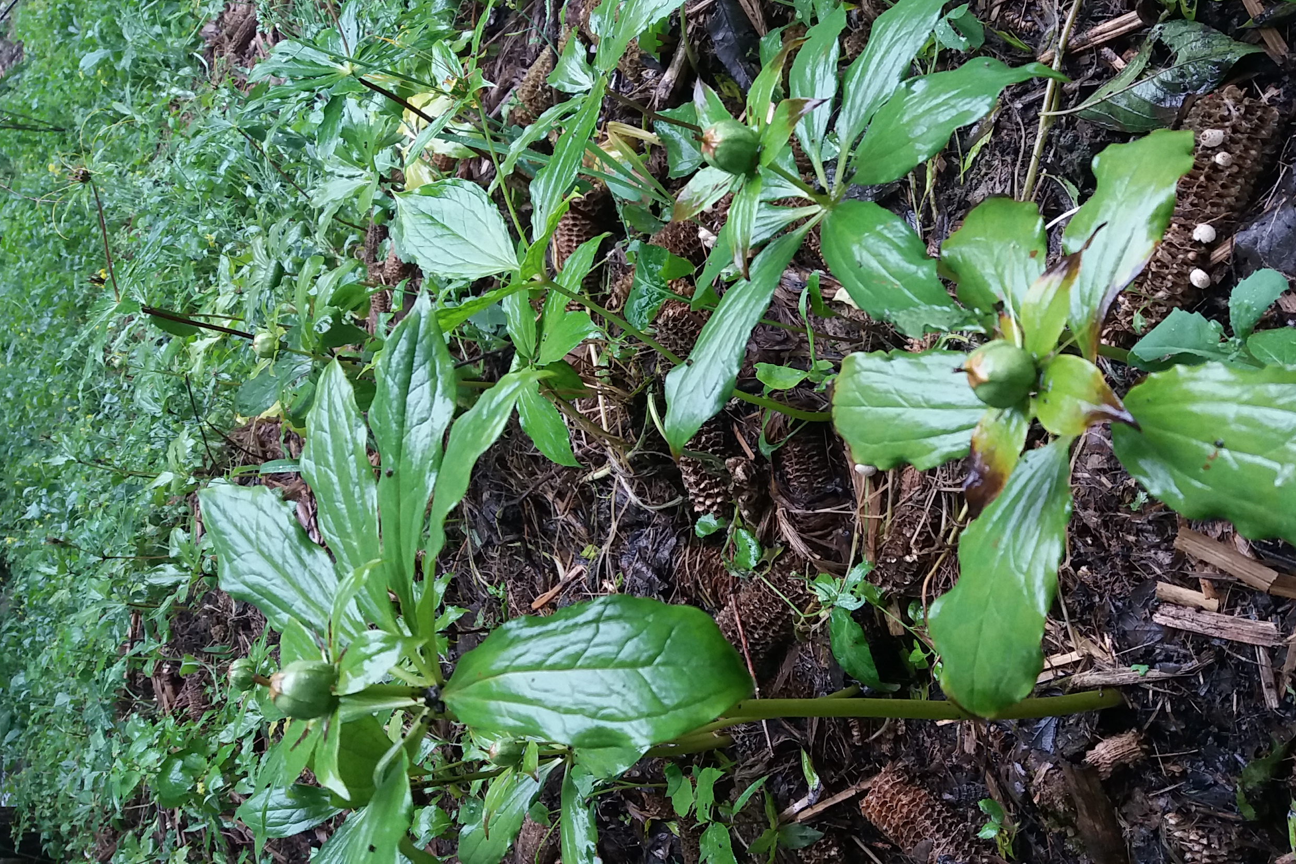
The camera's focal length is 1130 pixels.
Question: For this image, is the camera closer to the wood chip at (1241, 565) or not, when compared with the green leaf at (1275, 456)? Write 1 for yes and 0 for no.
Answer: 0

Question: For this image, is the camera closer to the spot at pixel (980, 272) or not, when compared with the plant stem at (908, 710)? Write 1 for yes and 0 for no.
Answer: 1

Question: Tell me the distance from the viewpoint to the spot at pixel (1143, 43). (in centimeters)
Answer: 55.9cm

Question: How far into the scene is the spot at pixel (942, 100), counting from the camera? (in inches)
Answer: 17.3in

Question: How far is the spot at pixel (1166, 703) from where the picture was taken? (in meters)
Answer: 0.527m

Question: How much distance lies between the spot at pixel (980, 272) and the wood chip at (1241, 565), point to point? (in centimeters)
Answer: 21.0cm

